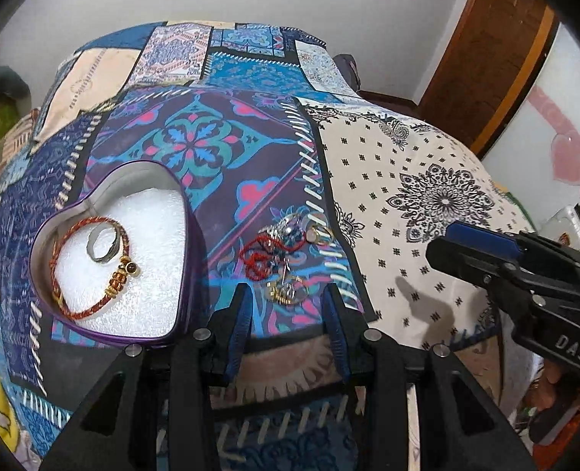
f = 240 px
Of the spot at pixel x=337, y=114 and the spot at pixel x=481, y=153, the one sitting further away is the spot at pixel x=481, y=153.
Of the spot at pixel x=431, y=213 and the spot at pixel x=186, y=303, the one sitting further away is the spot at pixel x=431, y=213.
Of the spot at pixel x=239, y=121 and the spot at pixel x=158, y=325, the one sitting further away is the spot at pixel x=239, y=121.
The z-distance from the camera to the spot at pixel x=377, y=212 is 188 mm.
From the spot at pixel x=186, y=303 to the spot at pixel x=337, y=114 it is 220 mm.
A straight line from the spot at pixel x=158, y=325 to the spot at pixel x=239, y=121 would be 162 mm long.
